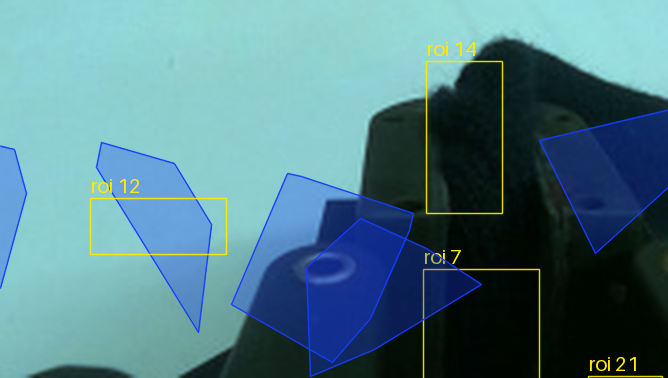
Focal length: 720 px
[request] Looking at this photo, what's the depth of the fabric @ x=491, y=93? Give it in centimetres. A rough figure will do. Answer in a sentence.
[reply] The camera's distance to the fabric @ x=491, y=93 comes out to 10 centimetres.
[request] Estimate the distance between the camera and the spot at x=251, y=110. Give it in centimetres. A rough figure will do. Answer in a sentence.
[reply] The spot at x=251, y=110 lies at roughly 23 centimetres from the camera.
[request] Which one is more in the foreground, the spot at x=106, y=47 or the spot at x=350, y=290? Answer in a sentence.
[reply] Between the spot at x=106, y=47 and the spot at x=350, y=290, the lens is nearest to the spot at x=350, y=290.
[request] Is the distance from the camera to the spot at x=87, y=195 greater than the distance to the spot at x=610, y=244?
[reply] yep
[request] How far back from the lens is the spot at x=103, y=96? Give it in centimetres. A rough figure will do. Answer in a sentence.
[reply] In camera coordinates, the spot at x=103, y=96 has a depth of 23 centimetres.
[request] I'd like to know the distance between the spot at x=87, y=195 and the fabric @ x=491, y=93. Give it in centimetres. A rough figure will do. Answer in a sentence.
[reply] The Euclidean distance from the spot at x=87, y=195 to the fabric @ x=491, y=93 measures 14 centimetres.
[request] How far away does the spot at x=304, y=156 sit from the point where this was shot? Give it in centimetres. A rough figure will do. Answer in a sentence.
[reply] The z-distance from the camera to the spot at x=304, y=156 is 22 centimetres.
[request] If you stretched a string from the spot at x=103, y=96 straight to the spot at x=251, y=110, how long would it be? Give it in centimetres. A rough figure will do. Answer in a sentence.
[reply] The distance of the spot at x=103, y=96 from the spot at x=251, y=110 is about 4 centimetres.
